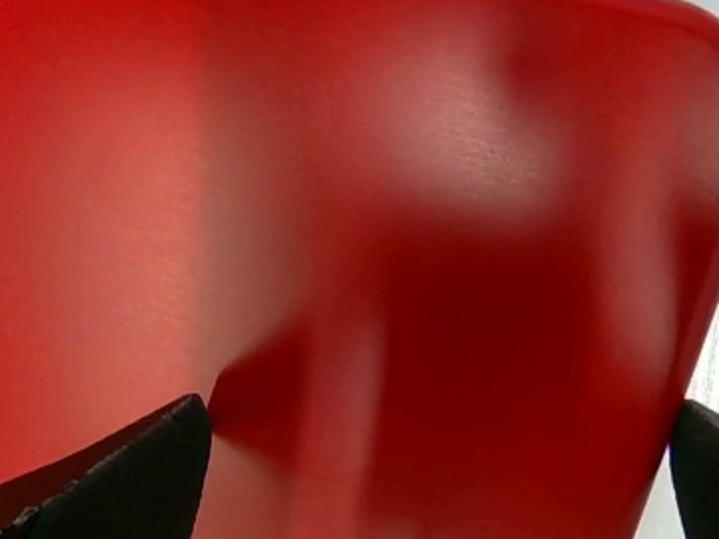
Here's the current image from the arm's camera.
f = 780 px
viewer distance to the surface at (98, 50) (inches) = 6.1
camera depth of the surface at (48, 16) (inches) = 6.1
lens-to-surface at (270, 394) distance (inches) = 6.3
the surface at (392, 306) depth (from camera) (inches) = 6.0
the surface at (596, 498) z-depth (inches) = 5.9
estimated depth of the surface at (372, 14) (inches) = 5.6
